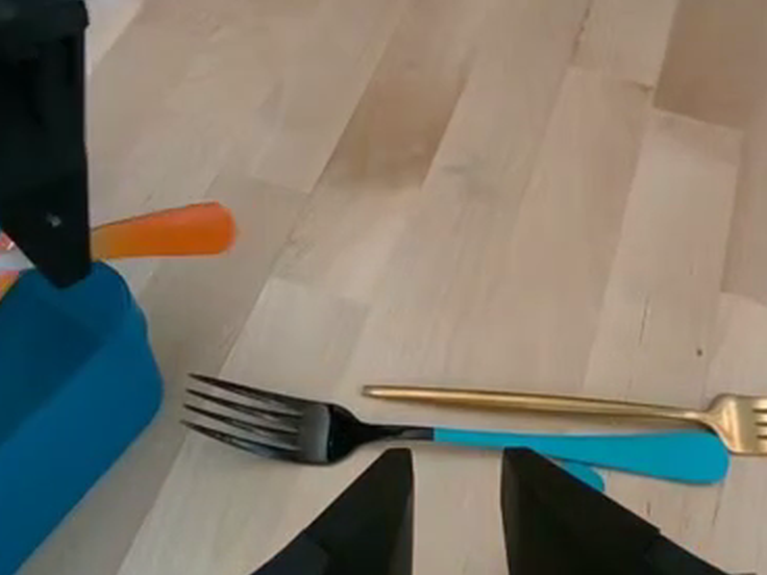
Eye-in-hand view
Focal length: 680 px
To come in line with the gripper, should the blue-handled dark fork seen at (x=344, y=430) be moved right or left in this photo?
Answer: Right.
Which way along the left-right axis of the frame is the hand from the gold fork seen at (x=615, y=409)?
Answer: Left.
